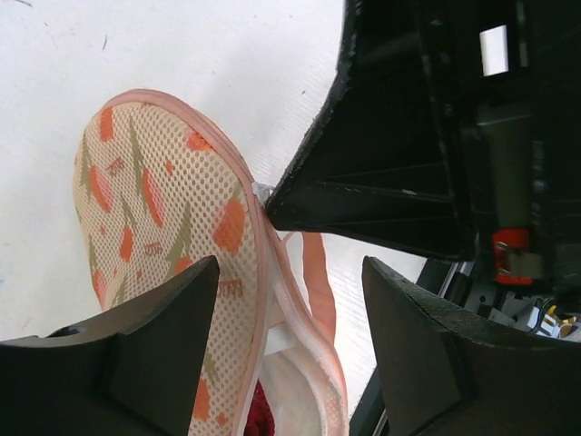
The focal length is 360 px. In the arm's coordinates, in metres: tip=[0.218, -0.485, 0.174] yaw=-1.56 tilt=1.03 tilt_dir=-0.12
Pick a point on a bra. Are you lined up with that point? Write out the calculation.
Bra: pixel (259, 413)
Going straight down, the gripper lands at: (287, 264)
Gap right in the image ≈ -0.003 m
Gap up in the image ≈ -0.089 m
Image right, in the arm's axes = (cos(yaw), sin(yaw)) = (cos(-1.56), sin(-1.56)) = (0.011, -1.000)
Image up, in the arm's axes = (-sin(yaw), cos(yaw)) = (1.000, 0.011)
Move = gap right × image right + gap up × image up = -0.003 × (0.011, -1.000) + (-0.089) × (1.000, 0.011) = (-0.089, 0.002) m
New position = tip + move = (0.218, -0.485) + (-0.089, 0.002) = (0.129, -0.483) m
Distance to move = √((-0.089)² + 0.002²) = 0.089 m
Lined up (within 0.02 m)? 0.089 ≥ 0.02, so no
